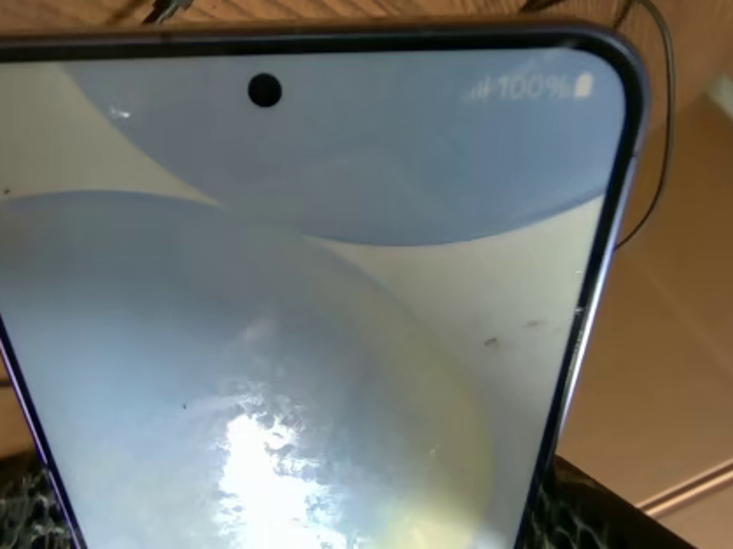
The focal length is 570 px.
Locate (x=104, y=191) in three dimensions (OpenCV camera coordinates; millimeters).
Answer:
(-30, -9, 61)

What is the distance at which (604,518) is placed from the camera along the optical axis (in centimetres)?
7.4

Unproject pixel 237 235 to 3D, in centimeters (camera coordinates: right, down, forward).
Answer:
(-1.5, -0.5, 6.6)

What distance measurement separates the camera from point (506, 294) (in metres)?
0.072

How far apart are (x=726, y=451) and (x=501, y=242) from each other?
3.043 feet

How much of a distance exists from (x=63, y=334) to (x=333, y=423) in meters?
0.038

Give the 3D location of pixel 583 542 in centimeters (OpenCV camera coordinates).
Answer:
(2.9, 3.6, 7.9)

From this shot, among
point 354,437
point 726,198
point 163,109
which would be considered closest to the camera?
point 163,109

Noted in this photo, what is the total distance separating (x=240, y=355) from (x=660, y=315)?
902 mm

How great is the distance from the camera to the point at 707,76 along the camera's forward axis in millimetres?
765

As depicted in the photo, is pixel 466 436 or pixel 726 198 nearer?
pixel 466 436

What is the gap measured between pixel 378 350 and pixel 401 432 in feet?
0.048

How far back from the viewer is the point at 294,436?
0.081 metres

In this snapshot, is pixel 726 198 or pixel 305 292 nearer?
pixel 305 292

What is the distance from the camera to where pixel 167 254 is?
0.216 ft

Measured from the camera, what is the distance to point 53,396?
7.4 centimetres

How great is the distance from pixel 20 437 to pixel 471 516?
1.541 feet

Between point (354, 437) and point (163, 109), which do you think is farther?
point (354, 437)

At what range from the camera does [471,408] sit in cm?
8.1

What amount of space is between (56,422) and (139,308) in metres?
0.024

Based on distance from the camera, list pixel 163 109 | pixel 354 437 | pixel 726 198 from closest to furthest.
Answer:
pixel 163 109 < pixel 354 437 < pixel 726 198

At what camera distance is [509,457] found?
0.281ft

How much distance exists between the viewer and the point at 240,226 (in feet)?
0.213
